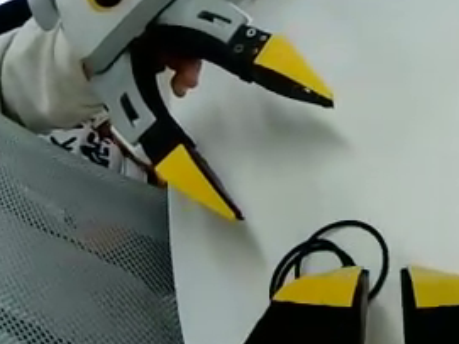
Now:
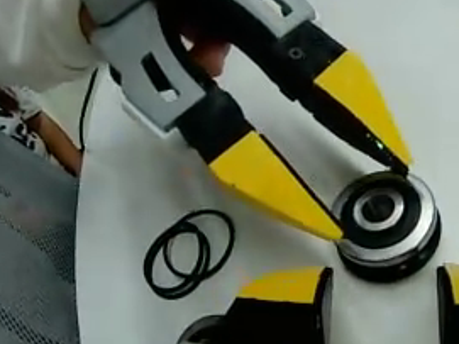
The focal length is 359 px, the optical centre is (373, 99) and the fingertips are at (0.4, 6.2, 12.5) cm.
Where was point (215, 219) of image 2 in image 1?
[356, 231]
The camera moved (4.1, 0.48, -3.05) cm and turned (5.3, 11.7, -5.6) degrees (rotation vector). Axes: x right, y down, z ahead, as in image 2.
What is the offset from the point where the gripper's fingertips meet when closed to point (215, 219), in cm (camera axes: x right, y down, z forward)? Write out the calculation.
Match in image 1: (356, 231)
Lens distortion: too large to triangulate
Estimated depth ≈ 16.9 cm
Right of the camera ≈ -8.3 cm
Down from the camera ≈ 6.3 cm
Offset = (right, down, depth) − fingertips = (-8.3, 6.3, 16.9) − (0.4, 6.2, 12.5) = (-8.7, 0.1, 4.4) cm
Between the fingers? no
